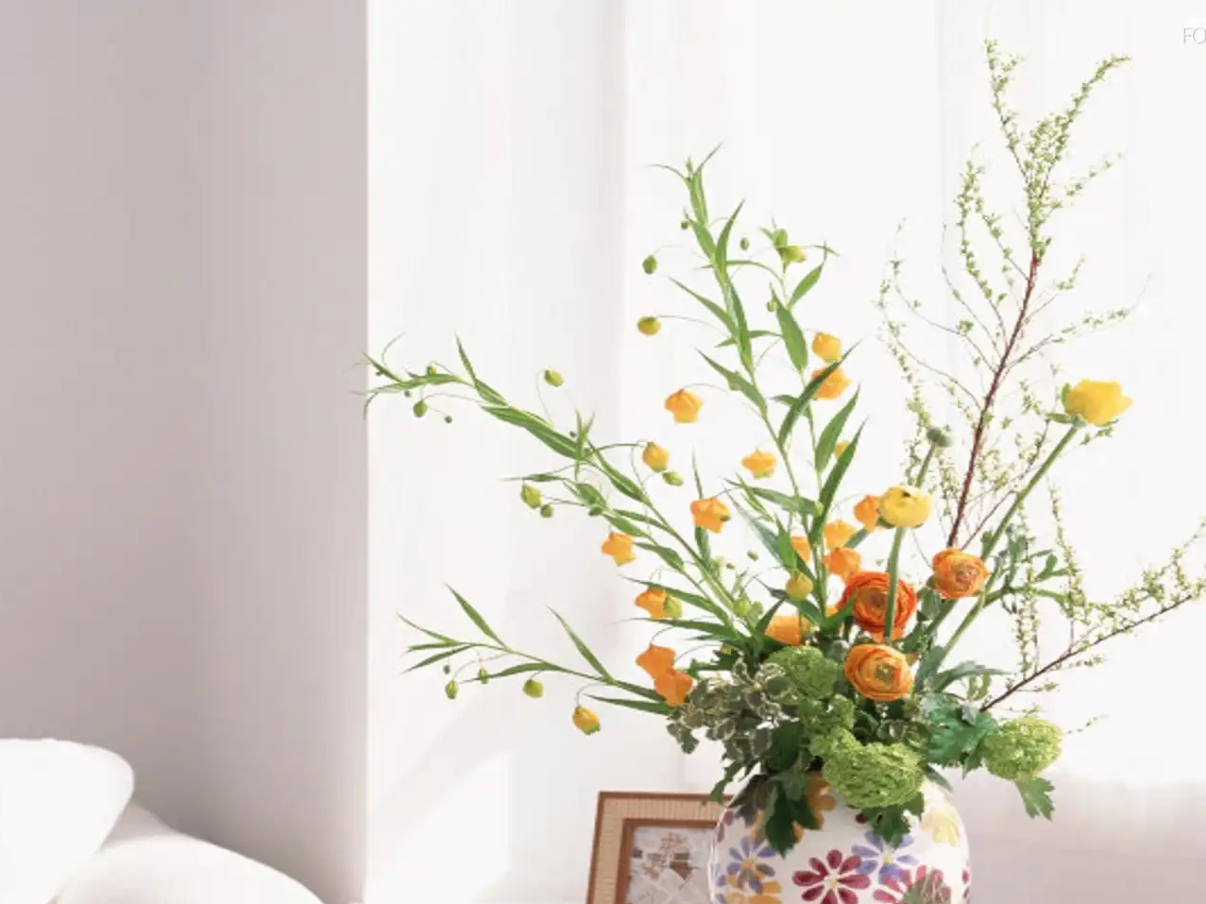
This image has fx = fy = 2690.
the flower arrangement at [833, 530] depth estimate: 1.98 m
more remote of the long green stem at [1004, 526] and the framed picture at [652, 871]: The framed picture
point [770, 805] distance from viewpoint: 1.93 m
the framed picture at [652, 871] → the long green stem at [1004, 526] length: 0.49 m
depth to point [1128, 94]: 1.97 m
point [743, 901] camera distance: 1.95 m
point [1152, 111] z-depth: 1.95 m
